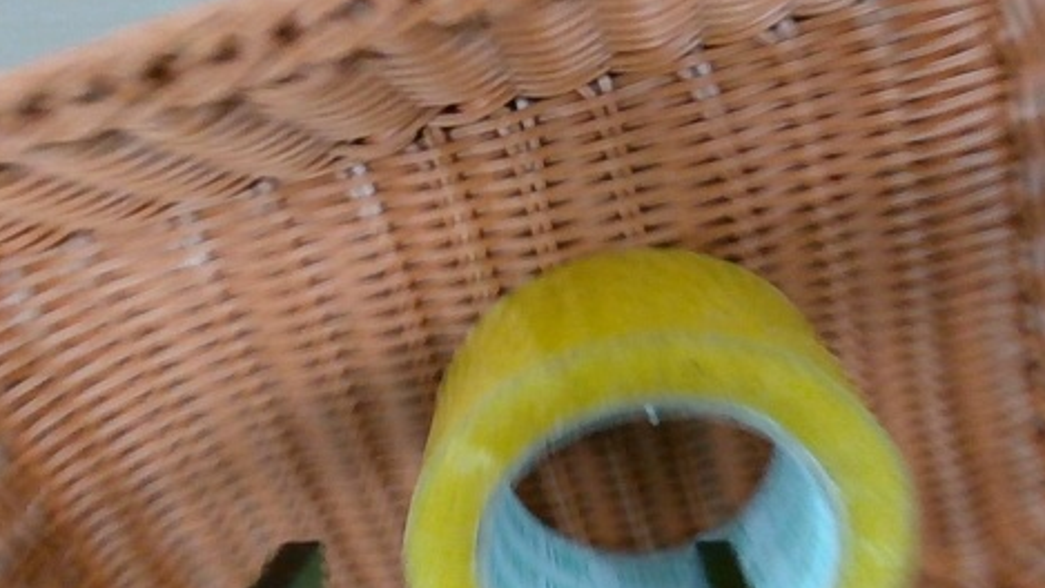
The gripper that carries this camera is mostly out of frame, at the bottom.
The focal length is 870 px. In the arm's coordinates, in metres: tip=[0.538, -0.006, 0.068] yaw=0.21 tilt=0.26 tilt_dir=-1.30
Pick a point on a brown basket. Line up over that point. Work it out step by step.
Brown basket: pixel (914, 54)
Going straight down, the gripper lands at: (511, 506)
Gap right in the image ≈ 0.096 m
Gap up in the image ≈ 0.087 m
Image right, in the arm's axes = (cos(yaw), sin(yaw)) = (cos(0.21), sin(0.21)) = (0.978, 0.208)
Image up, in the arm's axes = (-sin(yaw), cos(yaw)) = (-0.208, 0.978)
Move = gap right · image right + gap up · image up = 0.096 · (0.978, 0.208) + 0.087 · (-0.208, 0.978) = (0.076, 0.105) m
New position = tip + move = (0.538, -0.006) + (0.076, 0.105) = (0.614, 0.099) m
Length of the move = √(0.076² + 0.105²) = 0.130 m
Lined up before moving (within 0.02 m)? 0.130 ≥ 0.02, so no
